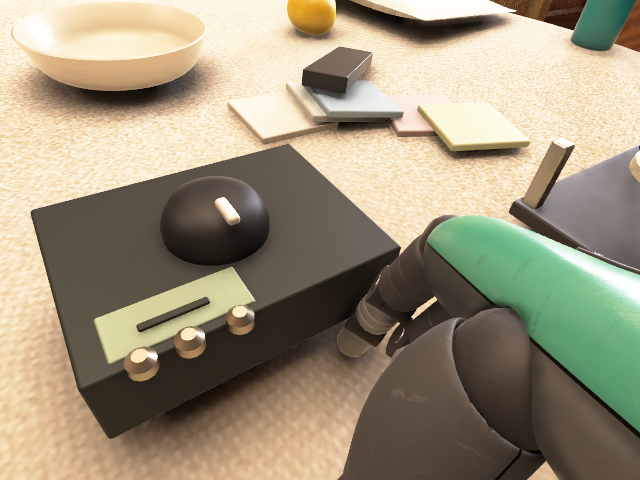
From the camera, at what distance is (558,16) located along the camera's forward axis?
7.498 ft

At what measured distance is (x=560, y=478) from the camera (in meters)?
0.075

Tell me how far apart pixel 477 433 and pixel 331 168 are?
33.1cm

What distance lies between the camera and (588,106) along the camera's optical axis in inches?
21.87

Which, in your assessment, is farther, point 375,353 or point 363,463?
point 375,353

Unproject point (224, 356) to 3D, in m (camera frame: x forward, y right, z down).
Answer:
(0.195, -0.044, 0.054)

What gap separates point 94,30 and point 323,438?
0.566 metres

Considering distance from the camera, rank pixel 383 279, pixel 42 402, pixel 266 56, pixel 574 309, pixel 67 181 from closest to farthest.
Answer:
pixel 574 309, pixel 383 279, pixel 42 402, pixel 67 181, pixel 266 56

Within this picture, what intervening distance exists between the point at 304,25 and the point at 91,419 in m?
0.615

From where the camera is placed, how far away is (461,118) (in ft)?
1.519

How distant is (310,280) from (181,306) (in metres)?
0.060

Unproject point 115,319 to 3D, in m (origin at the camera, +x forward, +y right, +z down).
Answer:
(0.177, -0.086, 0.033)

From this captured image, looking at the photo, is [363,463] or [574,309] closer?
[574,309]

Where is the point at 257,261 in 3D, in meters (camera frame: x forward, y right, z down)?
(0.210, -0.031, 0.011)

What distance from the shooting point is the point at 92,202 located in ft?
0.763

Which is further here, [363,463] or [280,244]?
[280,244]

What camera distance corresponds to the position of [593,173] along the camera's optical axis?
363mm

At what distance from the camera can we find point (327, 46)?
2.116 ft

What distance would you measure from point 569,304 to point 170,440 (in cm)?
19.6

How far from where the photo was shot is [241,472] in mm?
200

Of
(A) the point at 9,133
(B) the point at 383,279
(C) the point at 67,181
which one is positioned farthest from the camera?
(A) the point at 9,133

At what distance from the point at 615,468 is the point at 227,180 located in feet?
0.642

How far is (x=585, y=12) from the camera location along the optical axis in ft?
2.370
